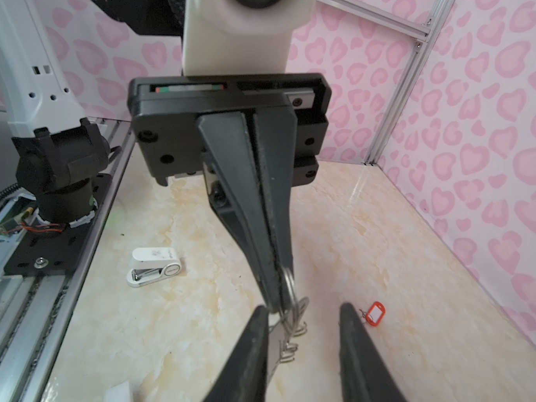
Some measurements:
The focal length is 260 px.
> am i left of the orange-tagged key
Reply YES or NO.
YES
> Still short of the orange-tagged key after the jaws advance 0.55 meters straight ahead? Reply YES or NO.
NO
